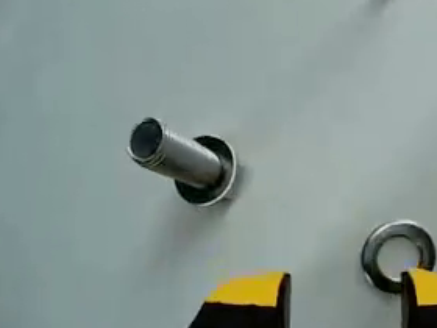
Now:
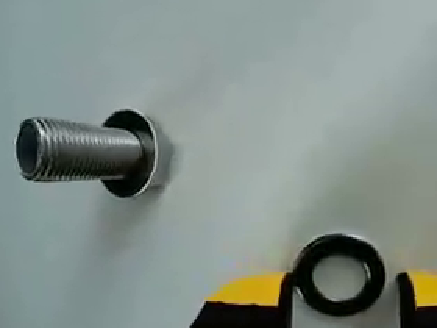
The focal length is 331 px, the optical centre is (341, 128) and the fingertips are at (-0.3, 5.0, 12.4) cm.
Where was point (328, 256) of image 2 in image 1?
[390, 240]
